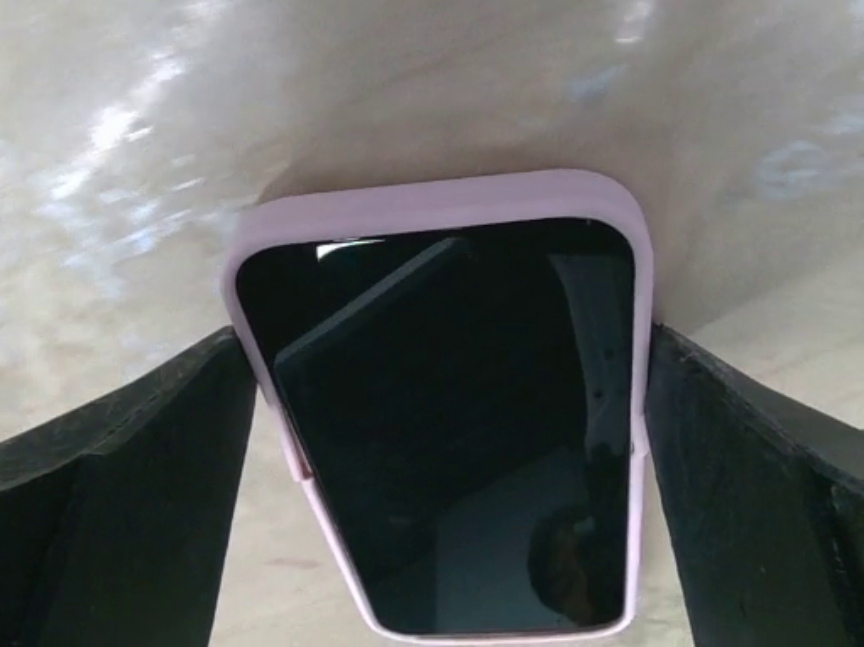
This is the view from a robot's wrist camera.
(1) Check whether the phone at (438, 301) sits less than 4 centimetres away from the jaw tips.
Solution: yes
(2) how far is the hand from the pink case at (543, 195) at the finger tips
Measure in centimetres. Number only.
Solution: 4.7
